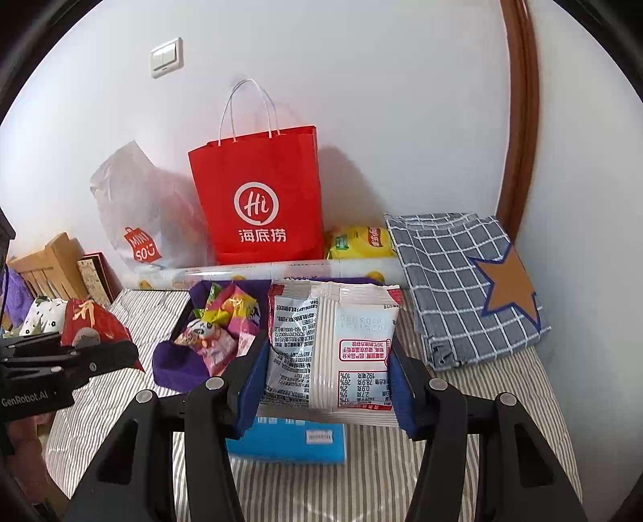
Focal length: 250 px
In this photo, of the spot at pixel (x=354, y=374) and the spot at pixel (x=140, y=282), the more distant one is the spot at pixel (x=140, y=282).
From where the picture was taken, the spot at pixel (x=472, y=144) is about 43 cm away.
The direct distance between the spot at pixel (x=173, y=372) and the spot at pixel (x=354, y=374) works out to 31 cm.
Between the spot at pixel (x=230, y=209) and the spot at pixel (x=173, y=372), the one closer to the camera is the spot at pixel (x=173, y=372).
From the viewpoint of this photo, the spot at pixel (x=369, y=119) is 42 cm away.
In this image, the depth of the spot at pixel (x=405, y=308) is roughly 42 cm.
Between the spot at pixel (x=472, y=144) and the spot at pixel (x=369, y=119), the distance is 24 cm.
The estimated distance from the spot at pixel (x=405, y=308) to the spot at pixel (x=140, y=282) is 56 cm.
